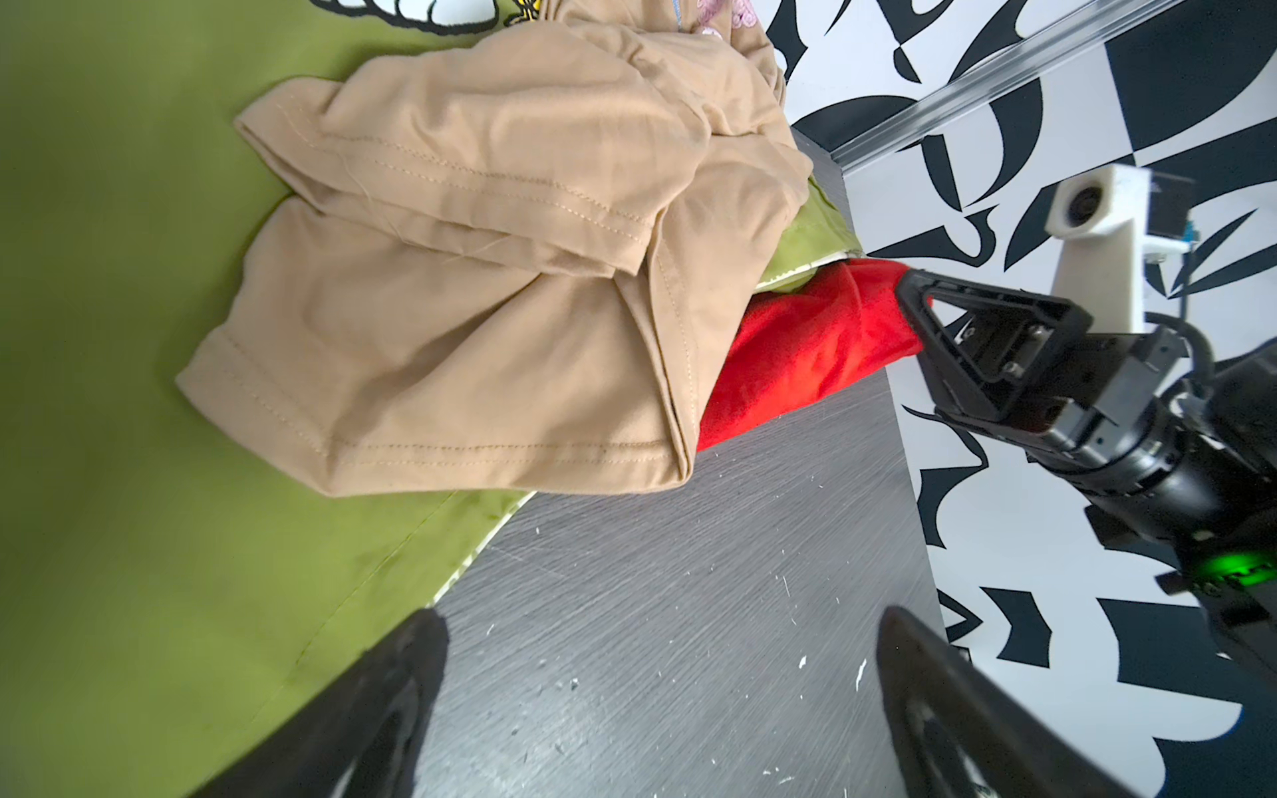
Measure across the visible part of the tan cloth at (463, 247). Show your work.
Physical size ≈ 19.6 cm
Opposite edges: (250, 249), (776, 245)
Size in the image = √((776 - 250)² + (249 - 245)²) = 526 px
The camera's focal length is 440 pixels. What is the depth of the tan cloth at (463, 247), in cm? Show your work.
Depth = focal length × physical size / size in the image = 440 × 19.6 / 526 = 16.4 cm
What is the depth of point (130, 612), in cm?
11.2
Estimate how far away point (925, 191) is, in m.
0.65
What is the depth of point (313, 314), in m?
0.14
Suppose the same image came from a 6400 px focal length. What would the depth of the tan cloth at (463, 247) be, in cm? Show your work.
Depth = focal length × physical size / size in the image = 6400 × 19.6 / 526 = 238.5 cm
